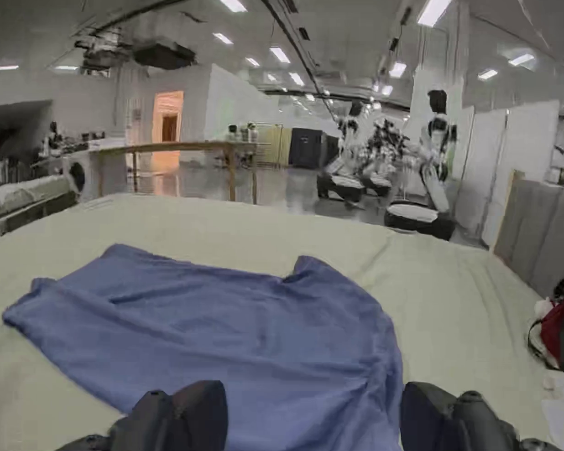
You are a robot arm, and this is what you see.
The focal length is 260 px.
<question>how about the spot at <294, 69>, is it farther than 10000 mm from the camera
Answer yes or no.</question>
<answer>no</answer>
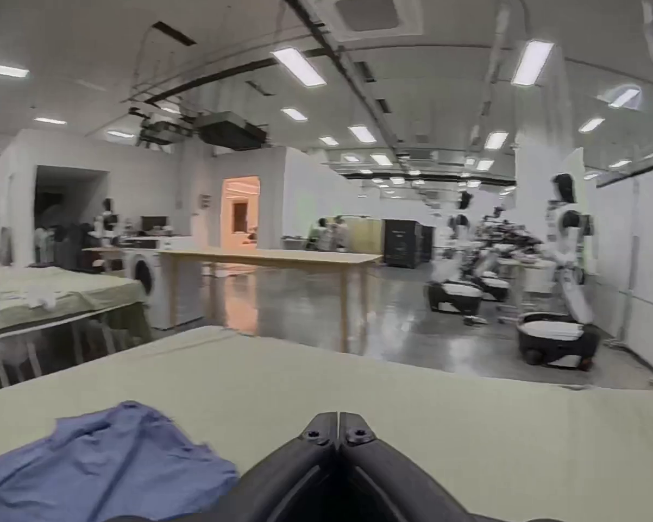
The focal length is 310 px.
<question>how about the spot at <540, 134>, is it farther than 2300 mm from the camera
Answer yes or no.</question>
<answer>yes</answer>
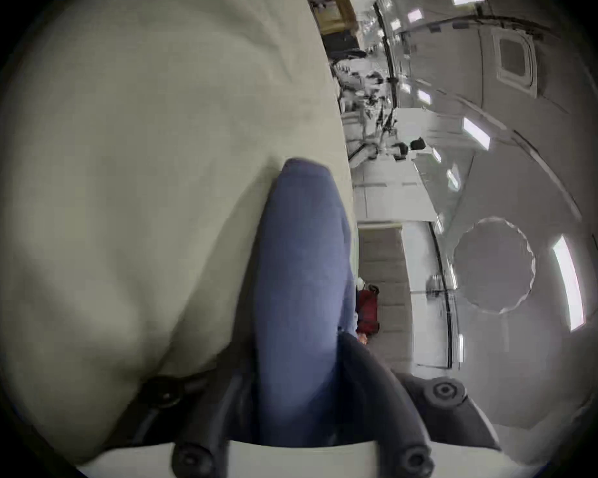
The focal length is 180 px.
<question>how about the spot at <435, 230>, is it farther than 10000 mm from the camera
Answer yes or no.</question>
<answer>no</answer>
